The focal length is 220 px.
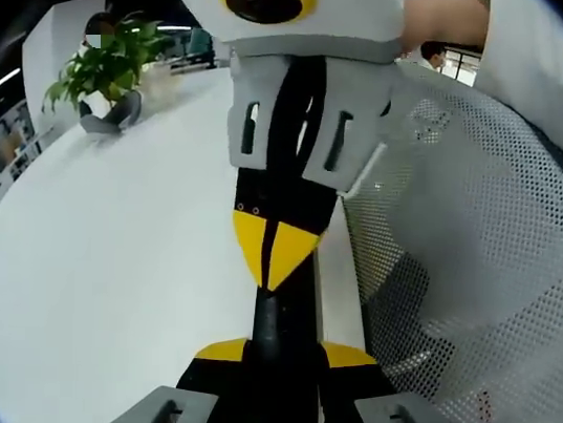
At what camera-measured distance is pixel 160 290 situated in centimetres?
14.6

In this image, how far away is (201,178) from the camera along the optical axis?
24.8 cm

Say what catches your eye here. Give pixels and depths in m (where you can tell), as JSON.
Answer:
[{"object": "mesh chair", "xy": [464, 255]}, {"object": "white worktop", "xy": [130, 276], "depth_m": 0.152}]

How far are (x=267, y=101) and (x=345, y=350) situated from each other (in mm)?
128

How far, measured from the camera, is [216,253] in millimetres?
173

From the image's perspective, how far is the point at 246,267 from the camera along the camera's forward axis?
165 millimetres

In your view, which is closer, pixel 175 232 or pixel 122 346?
pixel 122 346

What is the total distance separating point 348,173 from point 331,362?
0.09m

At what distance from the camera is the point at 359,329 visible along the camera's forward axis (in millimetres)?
128

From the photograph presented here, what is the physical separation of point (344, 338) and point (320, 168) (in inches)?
4.23

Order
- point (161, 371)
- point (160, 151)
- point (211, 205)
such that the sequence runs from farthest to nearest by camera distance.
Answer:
point (160, 151) > point (211, 205) > point (161, 371)

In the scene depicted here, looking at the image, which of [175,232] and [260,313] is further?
[175,232]

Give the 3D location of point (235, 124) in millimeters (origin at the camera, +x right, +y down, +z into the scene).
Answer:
(-26, -49, 116)

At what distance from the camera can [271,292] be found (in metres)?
0.14

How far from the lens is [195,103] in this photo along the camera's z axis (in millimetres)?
512

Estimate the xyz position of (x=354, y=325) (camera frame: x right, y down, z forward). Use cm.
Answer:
(5.0, 7.7, 13.0)

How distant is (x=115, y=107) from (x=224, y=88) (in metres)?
0.35

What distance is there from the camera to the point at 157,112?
1.578 feet
